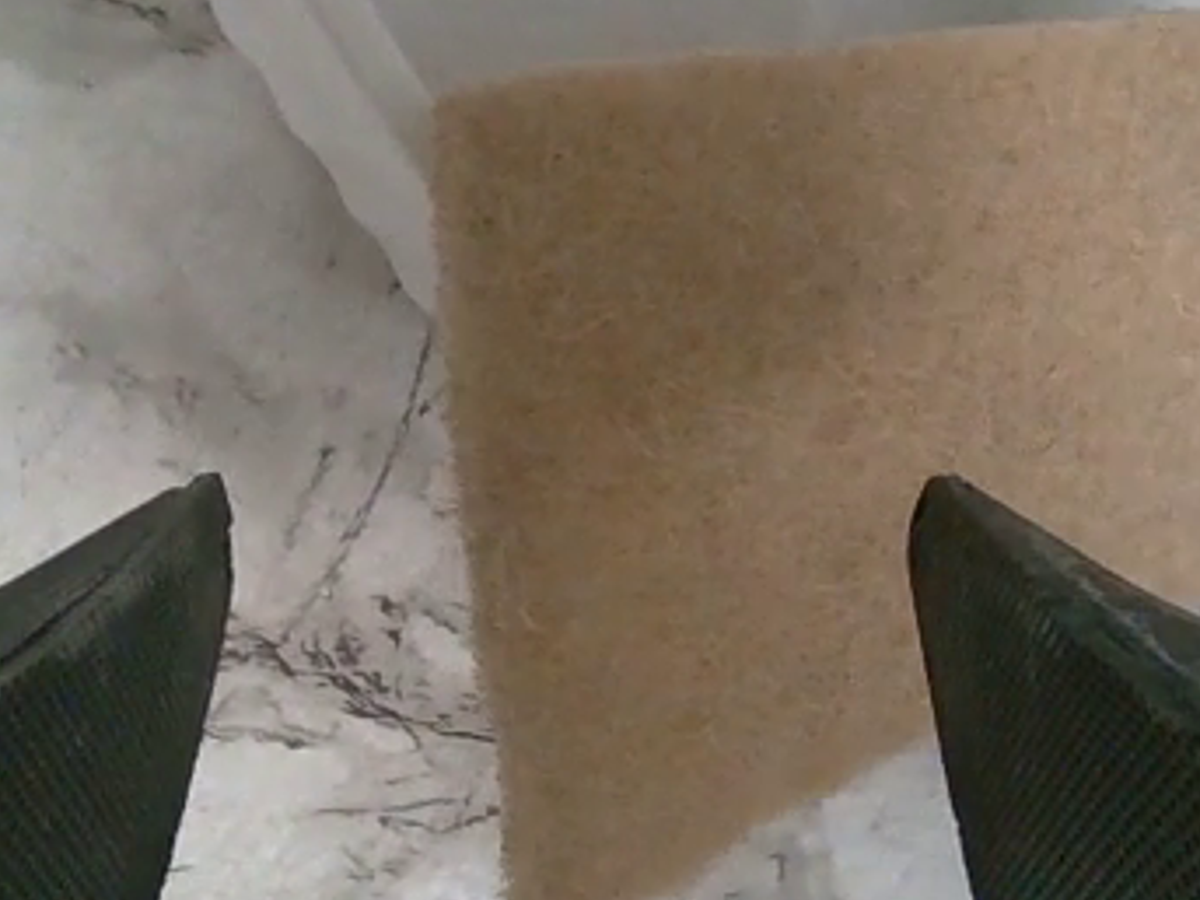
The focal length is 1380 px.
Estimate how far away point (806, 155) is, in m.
0.166
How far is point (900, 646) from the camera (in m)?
0.188
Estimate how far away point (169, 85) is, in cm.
19.3
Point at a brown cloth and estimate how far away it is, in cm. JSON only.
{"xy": [760, 295], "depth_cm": 16.4}
